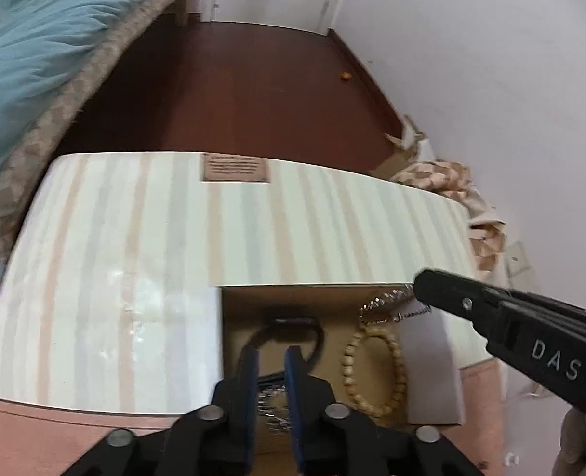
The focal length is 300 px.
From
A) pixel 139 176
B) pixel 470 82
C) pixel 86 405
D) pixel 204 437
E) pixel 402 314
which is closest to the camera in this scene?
pixel 204 437

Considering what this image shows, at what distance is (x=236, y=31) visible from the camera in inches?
64.12

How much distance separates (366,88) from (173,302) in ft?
5.441

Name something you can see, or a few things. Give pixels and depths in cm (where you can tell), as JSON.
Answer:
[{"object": "open white cardboard box", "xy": [429, 360], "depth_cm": 21.7}, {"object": "wooden bead bracelet", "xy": [376, 370]}, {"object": "pinkish table", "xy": [38, 437], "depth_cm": 13.0}, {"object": "black bracelet", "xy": [303, 324]}, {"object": "silver chain", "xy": [272, 406]}]

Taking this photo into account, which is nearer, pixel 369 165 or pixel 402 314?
pixel 402 314

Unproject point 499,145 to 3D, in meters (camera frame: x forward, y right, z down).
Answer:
(0.734, 0.649, -0.312)

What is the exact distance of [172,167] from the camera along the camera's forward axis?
30.4 centimetres

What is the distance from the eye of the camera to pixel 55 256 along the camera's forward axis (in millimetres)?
217

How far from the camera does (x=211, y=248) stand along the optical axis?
0.871 ft

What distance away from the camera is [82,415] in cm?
15.7

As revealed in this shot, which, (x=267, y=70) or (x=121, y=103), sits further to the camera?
(x=267, y=70)

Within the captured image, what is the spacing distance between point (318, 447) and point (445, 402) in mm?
185

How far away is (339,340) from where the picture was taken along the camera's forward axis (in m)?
0.248

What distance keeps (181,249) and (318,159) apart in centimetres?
88.0

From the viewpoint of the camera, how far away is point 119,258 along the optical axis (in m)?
0.236

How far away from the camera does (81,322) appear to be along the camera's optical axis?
19.6cm

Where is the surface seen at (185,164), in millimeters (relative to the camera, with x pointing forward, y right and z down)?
(310, -118, -86)

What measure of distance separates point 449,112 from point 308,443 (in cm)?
118.7
